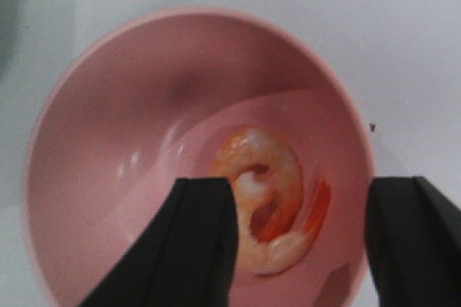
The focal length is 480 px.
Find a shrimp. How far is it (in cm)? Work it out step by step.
Location: (260, 166)
Endpoints: (255, 127), (295, 262)
Apparent span = sqrt((295 - 255)**2 + (262 - 127)**2) = 141 px
True span ~ 6.2 cm
Distance from the camera = focal length * true span / apparent span = 480 * 6.2 / 141 = 21.1 cm
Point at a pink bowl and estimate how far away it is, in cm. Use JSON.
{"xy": [142, 110], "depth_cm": 22.5}
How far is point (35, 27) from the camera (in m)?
0.26
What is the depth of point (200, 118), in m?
0.23
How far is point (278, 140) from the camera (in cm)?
22.3
